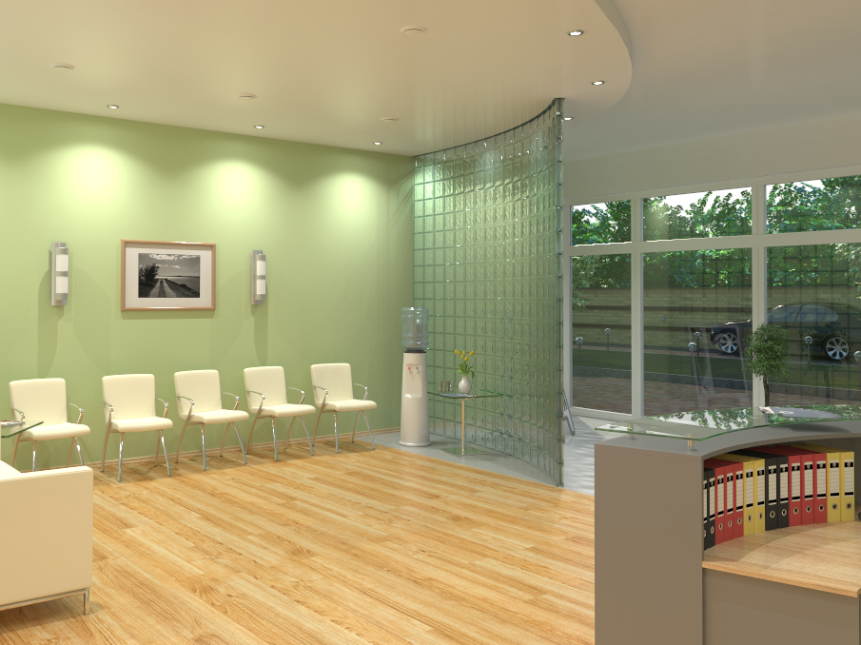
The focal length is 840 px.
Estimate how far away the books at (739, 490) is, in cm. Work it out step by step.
Opposite edges: (730, 453), (750, 533)
Physical span ≈ 33.0 cm
Span in pixels = √((750 - 730)² + (533 - 453)²) = 82 px
Distance from the camera = focal length × physical span / span in pixels = 840 × 33.0 / 82 = 338.0 cm
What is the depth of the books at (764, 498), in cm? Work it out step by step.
Opposite edges: (749, 449), (774, 529)
Physical span ≈ 34.1 cm
Span in pixels = √((774 - 749)² + (529 - 449)²) = 84 px
Distance from the camera = focal length × physical span / span in pixels = 840 × 34.1 / 84 = 341.0 cm
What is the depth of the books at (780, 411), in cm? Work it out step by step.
Opposite edges: (759, 410), (799, 412)
Physical span ≈ 17.6 cm
Span in pixels = √((799 - 759)² + (412 - 410)²) = 40 px
Distance from the camera = focal length × physical span / span in pixels = 840 × 17.6 / 40 = 369.6 cm
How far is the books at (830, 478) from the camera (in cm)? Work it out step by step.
Opposite edges: (805, 442), (836, 522)
Physical span ≈ 36.1 cm
Span in pixels = √((836 - 805)² + (522 - 442)²) = 86 px
Distance from the camera = focal length × physical span / span in pixels = 840 × 36.1 / 86 = 352.6 cm
